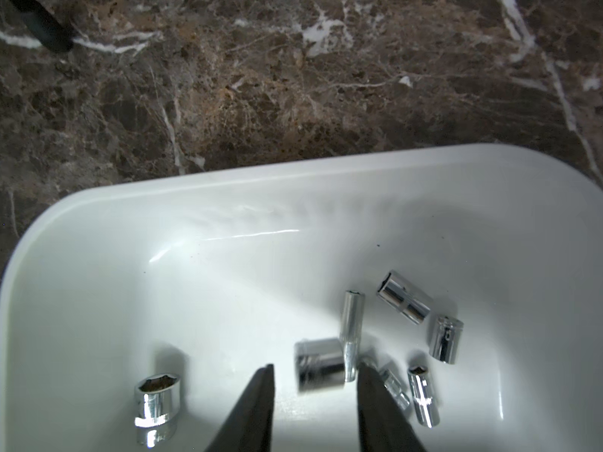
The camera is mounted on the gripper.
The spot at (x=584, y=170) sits 136 millimeters from the camera.
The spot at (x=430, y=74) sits 155 millimeters from the camera.
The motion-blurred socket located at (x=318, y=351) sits 149 millimeters from the camera.
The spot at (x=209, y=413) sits 159 millimeters from the camera.
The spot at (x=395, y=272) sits 142 millimeters from the camera.
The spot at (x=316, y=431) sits 147 millimeters from the camera.
